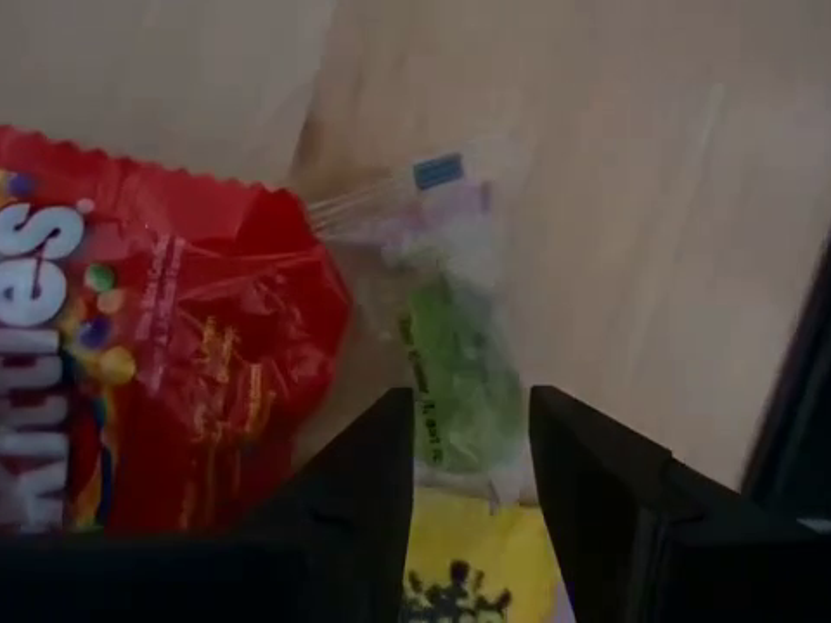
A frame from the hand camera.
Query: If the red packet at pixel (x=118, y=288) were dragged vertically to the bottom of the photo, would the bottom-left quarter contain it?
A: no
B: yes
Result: B
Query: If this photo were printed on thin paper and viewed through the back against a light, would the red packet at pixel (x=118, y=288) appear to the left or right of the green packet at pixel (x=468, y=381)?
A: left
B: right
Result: B
